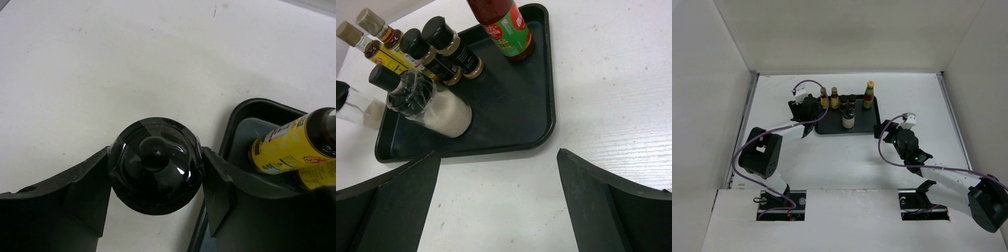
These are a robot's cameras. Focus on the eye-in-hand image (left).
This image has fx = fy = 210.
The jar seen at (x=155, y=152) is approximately 57 mm in width.
